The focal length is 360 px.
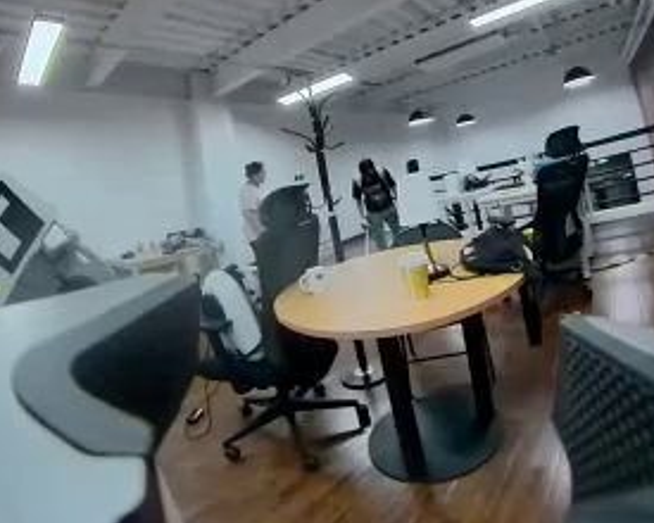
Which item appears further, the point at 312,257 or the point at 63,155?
the point at 63,155

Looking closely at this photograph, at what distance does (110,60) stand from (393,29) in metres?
3.40

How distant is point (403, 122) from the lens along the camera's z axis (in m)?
4.91

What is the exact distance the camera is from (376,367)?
7.457 feet

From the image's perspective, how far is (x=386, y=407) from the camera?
1878 mm

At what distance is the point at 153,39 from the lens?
126.58 inches

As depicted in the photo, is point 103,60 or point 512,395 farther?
point 103,60

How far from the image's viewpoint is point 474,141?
4593mm

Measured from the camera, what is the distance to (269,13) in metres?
3.06

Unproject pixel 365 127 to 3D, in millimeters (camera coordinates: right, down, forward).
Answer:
(536, -1910, 4968)

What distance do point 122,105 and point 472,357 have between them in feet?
14.97

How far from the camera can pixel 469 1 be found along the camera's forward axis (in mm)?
3177

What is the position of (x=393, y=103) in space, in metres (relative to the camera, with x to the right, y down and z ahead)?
(0.990, -2.321, 4.983)

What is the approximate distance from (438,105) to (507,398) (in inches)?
165.59

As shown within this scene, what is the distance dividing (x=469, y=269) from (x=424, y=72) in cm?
424.8

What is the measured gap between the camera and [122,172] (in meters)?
4.07

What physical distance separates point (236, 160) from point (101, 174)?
5.854 feet

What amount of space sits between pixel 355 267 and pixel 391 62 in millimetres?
3810

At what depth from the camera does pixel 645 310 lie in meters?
1.74

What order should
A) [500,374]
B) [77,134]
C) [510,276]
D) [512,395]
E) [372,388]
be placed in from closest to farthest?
[510,276]
[512,395]
[500,374]
[372,388]
[77,134]

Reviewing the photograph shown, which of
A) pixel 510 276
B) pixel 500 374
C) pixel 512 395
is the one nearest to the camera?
pixel 510 276

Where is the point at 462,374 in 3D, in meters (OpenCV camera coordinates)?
(0.688, 0.628, 1.937)
